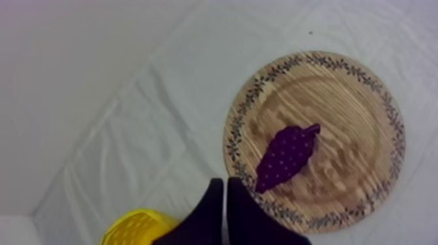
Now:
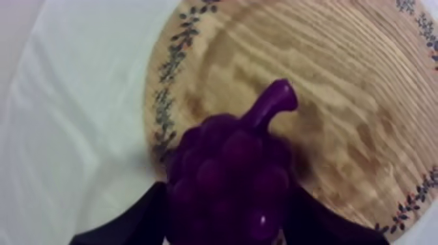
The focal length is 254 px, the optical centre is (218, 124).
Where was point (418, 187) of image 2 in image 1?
[374, 190]
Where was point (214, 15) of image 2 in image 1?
[272, 83]
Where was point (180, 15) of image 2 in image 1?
[254, 79]
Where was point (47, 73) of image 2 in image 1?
[156, 91]
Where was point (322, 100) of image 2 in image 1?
[320, 134]
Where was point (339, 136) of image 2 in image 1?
[327, 154]
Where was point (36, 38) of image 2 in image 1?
[152, 66]
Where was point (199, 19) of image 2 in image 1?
[264, 83]
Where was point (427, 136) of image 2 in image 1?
[380, 161]
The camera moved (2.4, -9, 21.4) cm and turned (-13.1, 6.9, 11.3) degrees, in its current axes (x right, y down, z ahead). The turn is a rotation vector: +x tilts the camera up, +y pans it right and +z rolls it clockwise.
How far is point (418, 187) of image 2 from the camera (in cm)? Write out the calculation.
In image 1: (374, 190)
Lens distortion: too large to triangulate
Depth by eye ≈ 19.6 cm
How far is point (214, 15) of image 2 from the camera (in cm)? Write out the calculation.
In image 1: (272, 83)
Lens distortion: too large to triangulate
Depth by eye ≈ 24.2 cm
